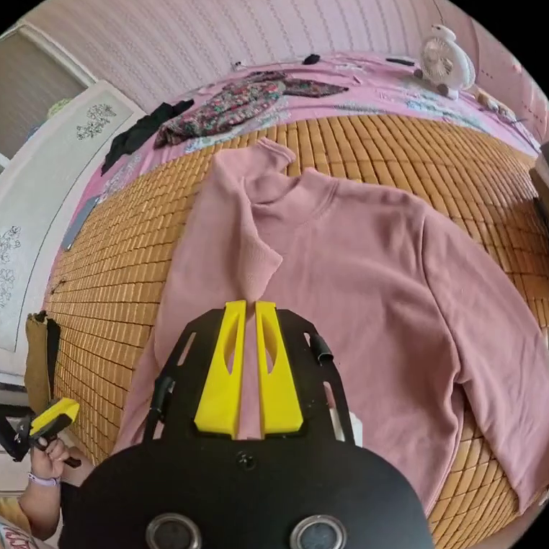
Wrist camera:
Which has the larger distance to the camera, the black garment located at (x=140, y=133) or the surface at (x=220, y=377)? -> black garment located at (x=140, y=133)
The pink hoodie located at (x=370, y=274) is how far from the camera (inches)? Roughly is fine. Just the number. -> 8
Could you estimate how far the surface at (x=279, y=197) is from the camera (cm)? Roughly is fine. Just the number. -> 27
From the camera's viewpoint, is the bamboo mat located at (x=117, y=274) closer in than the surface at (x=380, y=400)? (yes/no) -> no
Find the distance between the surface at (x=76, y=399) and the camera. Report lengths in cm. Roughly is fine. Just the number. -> 25
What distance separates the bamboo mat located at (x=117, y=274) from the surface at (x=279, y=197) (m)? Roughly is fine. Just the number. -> 0.36
